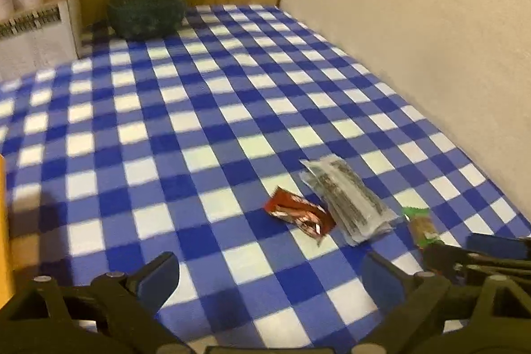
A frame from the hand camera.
* **the red wrapper @ x=300, y=213 estimated length:** 5.4 cm
* **the red wrapper @ x=300, y=213 depth estimate:** 24.8 cm
* **line length the white box @ x=29, y=9 to the red wrapper @ x=300, y=213:** 40.4 cm
